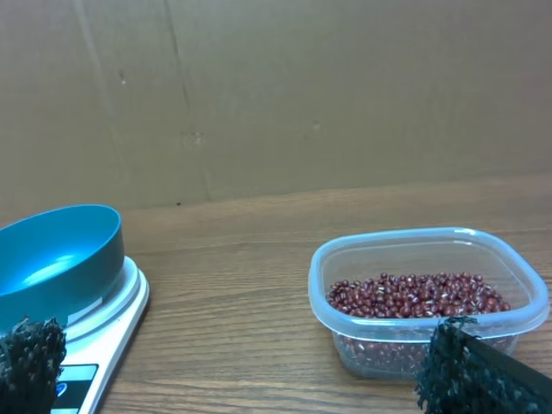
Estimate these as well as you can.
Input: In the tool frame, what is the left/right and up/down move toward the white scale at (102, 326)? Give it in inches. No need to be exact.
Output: Shift 6 in left and 7 in down.
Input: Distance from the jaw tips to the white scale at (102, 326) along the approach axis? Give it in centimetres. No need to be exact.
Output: 20 cm.
